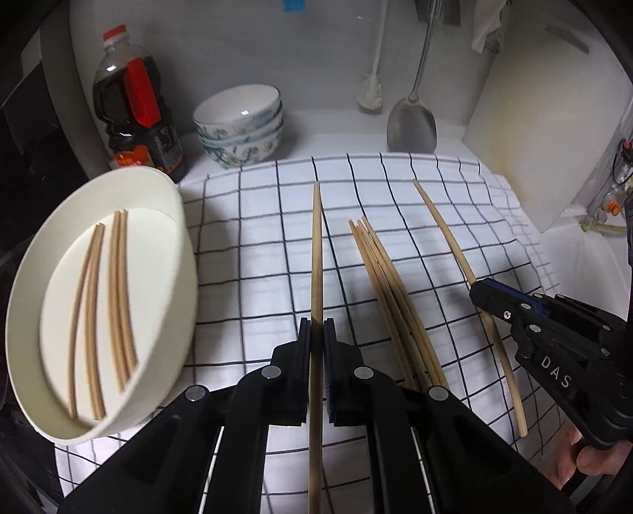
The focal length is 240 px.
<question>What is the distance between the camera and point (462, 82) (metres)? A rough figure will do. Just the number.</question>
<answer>0.31</answer>
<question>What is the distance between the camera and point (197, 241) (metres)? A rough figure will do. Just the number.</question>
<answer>0.24</answer>
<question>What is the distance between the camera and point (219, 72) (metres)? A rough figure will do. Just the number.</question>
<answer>0.25</answer>
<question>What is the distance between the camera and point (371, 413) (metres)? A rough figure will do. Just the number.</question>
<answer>0.06</answer>
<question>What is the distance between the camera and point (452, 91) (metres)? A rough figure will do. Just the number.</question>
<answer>0.33</answer>
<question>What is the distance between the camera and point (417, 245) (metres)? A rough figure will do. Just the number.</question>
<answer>0.26</answer>
